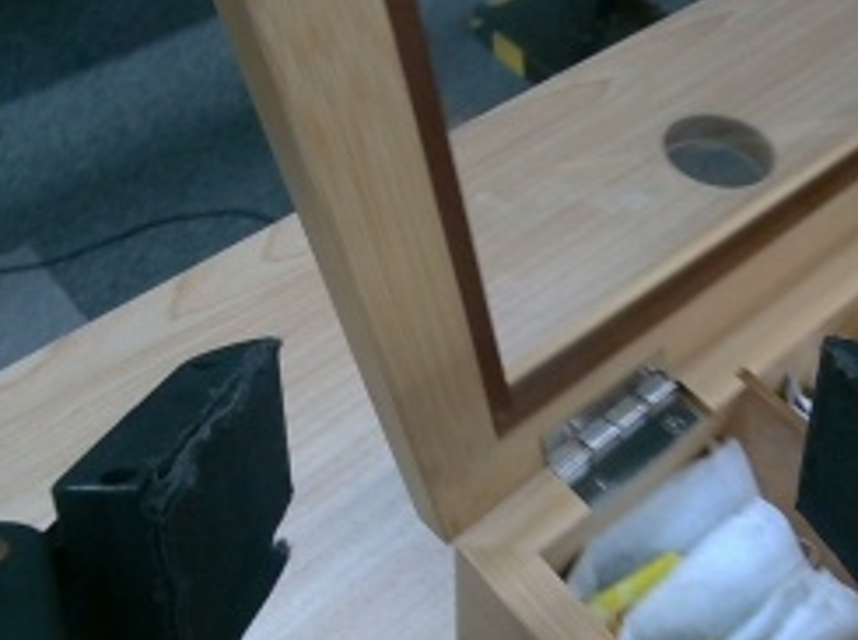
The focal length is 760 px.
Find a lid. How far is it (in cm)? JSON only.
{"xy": [513, 299], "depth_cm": 28.7}
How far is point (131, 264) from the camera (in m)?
1.156
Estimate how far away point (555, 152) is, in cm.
33.3
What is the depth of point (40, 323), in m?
1.092
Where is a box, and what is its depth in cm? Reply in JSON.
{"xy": [562, 274], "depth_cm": 29.4}
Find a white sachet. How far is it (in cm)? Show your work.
Location: (709, 491)
Edge pixels: (644, 502), (683, 552)
Apparent size = sqrt((683 - 644)^2 + (552 - 502)^2) = 63 px
Actual size ≈ 1.5 cm
Distance = focal length * actual size / apparent size = 760 * 1.5 / 63 = 18.1 cm
